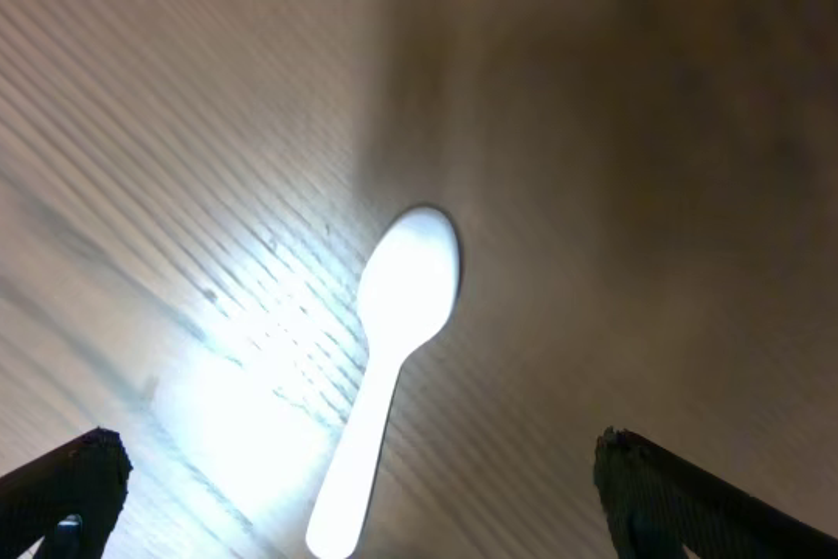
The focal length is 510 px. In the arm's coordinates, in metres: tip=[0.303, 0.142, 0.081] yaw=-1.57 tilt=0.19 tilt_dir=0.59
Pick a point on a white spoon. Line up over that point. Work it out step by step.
White spoon: pixel (408, 284)
Going straight down, the gripper lands at: (381, 297)
Error right in the picture ≈ 0.009 m
Error up in the picture ≈ 0.005 m
Picture right, in the arm's axes = (cos(yaw), sin(yaw)) = (cos(-1.57), sin(-1.57)) = (0.001, -1.000)
Picture up, in the arm's axes = (-sin(yaw), cos(yaw)) = (1.000, 0.001)
Move = error right * picture right + error up * picture up = 0.009 * (0.001, -1.000) + 0.005 * (1.000, 0.001) = (0.005, -0.009) m
Target = tip + move = (0.303, 0.142) + (0.005, -0.009) = (0.308, 0.133) m
Distance to move = sqrt(0.005^2 + (-0.009)^2) = 0.010 m
Lined up before moving (within 0.02 m)? 0.010 < 0.02, so yes
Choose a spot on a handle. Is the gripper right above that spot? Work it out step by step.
Handle: pixel (346, 488)
Going straight down, the gripper lands at: (381, 297)
Error right in the picture ≈ -0.013 m
Error up in the picture ≈ -0.088 m
Picture right, in the arm's axes = (cos(yaw), sin(yaw)) = (cos(-1.57), sin(-1.57)) = (0.001, -1.000)
Picture up, in the arm's axes = (-sin(yaw), cos(yaw)) = (1.000, 0.001)
Move = error right * picture right + error up * picture up = -0.013 * (0.001, -1.000) + (-0.088) * (1.000, 0.001) = (-0.088, 0.013) m
Target = tip + move = (0.303, 0.142) + (-0.088, 0.013) = (0.215, 0.155) m
Distance to move = sqrt((-0.088)^2 + 0.013^2) = 0.089 m
Lined up (within 0.02 m)? 0.089 >= 0.02, so no
